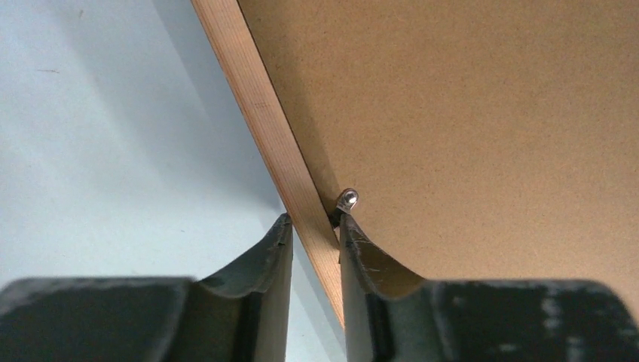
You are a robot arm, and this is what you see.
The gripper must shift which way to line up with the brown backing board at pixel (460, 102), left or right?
right
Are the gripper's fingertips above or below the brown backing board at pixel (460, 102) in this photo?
Below
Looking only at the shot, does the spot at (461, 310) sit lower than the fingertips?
Yes
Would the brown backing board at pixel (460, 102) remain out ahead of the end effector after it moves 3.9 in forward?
No
